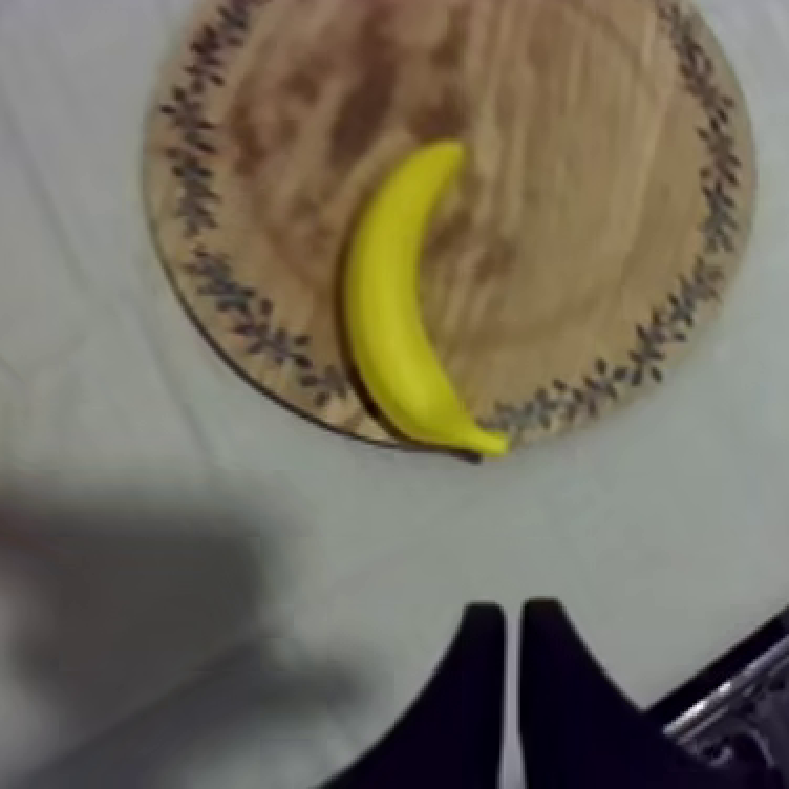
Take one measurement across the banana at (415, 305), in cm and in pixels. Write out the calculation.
Actual size ≈ 13.2 cm
Edge pixels: (395, 171), (436, 445)
Apparent size = √((436 - 395)² + (445 - 171)²) = 277 px
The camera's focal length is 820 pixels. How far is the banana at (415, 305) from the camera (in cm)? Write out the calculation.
Distance = focal length · actual size / apparent size = 820 · 13.2 / 277 = 39.1 cm
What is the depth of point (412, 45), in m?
0.40
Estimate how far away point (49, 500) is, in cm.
36.1
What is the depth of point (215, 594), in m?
0.37
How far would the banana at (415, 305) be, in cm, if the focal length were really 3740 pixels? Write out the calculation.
Distance = focal length · actual size / apparent size = 3740 · 13.2 / 277 = 178.2 cm
